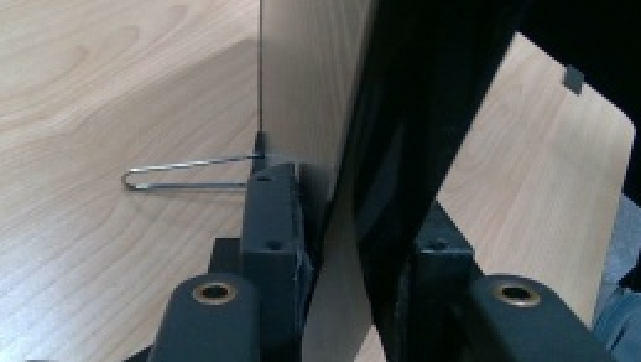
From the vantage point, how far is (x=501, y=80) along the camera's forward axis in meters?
0.515

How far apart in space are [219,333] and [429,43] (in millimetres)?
42

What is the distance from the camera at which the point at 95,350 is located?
0.215 meters

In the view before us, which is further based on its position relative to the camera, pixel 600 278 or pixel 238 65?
pixel 600 278

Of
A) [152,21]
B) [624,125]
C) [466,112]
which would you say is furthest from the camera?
[624,125]

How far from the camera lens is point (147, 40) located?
0.341 metres

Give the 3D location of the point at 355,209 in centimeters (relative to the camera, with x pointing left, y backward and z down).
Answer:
(-0.5, -7.6, 0.4)

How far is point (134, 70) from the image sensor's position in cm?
32.0

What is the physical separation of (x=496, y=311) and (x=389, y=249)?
0.017 meters

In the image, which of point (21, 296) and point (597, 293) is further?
point (597, 293)

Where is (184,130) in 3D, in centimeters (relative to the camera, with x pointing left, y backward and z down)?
(8.0, -30.9, -2.9)

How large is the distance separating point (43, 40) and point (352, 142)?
0.296 metres

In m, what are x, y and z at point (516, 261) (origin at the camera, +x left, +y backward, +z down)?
(-0.130, -0.369, 0.054)

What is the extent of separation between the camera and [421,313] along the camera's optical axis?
8.0 cm

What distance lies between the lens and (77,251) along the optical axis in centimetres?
23.7

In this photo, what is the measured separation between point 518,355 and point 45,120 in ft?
0.892

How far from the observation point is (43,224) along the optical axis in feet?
0.778

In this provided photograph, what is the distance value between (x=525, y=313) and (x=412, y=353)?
19 millimetres

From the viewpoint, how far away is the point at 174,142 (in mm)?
301

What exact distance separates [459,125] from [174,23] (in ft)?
1.100

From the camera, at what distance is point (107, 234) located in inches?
9.79

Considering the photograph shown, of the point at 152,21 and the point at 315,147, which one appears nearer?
the point at 315,147

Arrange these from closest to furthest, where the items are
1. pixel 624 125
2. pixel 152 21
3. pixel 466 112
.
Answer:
pixel 466 112 < pixel 152 21 < pixel 624 125
